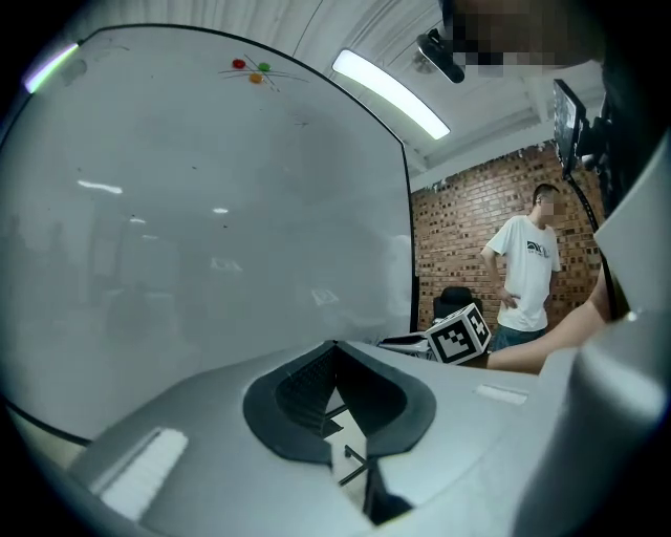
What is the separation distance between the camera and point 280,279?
0.739 ft

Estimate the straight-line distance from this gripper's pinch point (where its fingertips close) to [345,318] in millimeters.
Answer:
198

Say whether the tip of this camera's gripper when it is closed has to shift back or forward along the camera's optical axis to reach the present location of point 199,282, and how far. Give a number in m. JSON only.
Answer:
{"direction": "forward", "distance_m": 0.048}

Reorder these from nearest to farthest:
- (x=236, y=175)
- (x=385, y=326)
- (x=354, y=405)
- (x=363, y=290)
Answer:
(x=354, y=405), (x=236, y=175), (x=363, y=290), (x=385, y=326)

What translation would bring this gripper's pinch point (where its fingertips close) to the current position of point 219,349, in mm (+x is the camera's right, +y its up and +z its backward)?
(-159, -55, -55)

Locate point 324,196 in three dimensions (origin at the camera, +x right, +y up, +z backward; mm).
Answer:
(-22, 133, -284)

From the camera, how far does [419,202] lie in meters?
2.008

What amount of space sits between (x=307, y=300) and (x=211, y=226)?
0.581ft

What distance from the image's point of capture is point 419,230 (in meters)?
2.008

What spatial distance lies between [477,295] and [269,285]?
1936 millimetres

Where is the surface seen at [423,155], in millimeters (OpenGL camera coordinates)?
(1274, 1629, -1868)

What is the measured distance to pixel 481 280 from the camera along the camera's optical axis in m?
1.292

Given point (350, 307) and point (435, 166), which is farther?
point (435, 166)

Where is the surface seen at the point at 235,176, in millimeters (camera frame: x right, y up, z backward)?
(-143, 128, -185)

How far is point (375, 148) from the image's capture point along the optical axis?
41.2 centimetres

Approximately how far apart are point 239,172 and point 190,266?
0.146m

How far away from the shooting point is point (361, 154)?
363 millimetres

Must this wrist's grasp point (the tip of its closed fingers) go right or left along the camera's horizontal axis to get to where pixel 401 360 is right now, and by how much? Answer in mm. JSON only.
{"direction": "right", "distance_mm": 23}

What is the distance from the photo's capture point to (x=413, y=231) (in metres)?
0.522

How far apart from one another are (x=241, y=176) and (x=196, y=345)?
0.236m

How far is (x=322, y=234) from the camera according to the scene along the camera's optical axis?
0.277 metres

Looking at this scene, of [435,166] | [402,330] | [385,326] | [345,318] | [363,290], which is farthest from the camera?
[435,166]

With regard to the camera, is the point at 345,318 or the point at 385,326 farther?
the point at 385,326

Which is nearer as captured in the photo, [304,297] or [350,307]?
[304,297]

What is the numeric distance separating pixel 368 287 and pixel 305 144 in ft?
1.074

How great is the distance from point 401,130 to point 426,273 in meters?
1.845

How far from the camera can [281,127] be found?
227mm
